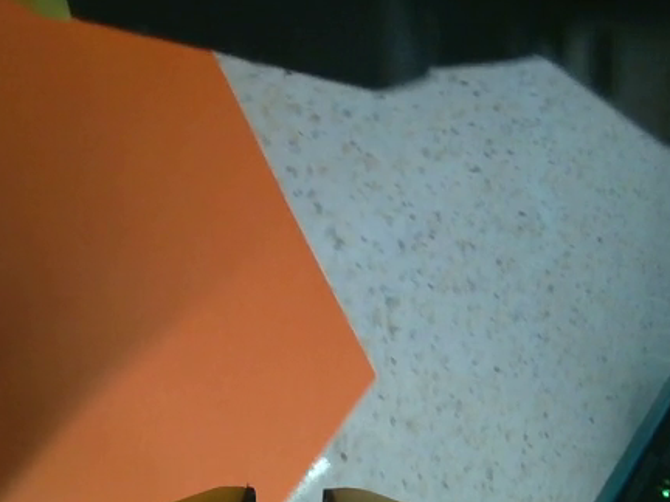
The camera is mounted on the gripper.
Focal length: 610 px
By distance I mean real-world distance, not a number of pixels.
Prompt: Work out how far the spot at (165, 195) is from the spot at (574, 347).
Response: The direct distance between the spot at (165, 195) and the spot at (574, 347) works out to 8.9 in.

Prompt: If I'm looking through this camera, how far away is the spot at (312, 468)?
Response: The z-distance from the camera to the spot at (312, 468) is 6.1 in.

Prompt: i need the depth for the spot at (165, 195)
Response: The spot at (165, 195) lies at roughly 4.4 in from the camera.

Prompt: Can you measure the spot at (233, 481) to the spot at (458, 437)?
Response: From the spot at (233, 481) to the spot at (458, 437) it is 4.0 in.

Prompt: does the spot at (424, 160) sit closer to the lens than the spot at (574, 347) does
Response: Yes.

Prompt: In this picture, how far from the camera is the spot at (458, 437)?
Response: Looking through the camera, the spot at (458, 437) is about 8.3 in away.

